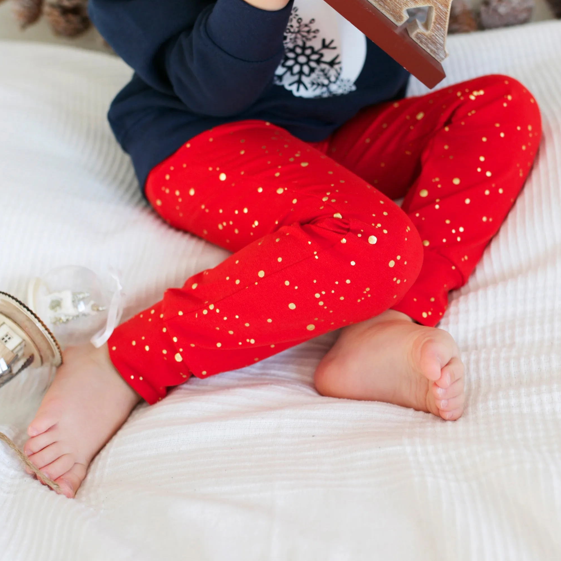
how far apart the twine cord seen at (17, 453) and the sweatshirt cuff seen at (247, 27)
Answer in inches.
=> About 15.8 in.
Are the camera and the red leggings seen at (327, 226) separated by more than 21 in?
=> Yep.
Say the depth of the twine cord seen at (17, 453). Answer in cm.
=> About 82.1 cm.
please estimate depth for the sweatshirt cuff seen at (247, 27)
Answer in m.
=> About 0.879 m.
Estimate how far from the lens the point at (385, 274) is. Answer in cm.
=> About 84.3 cm.
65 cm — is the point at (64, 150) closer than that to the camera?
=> Nope.
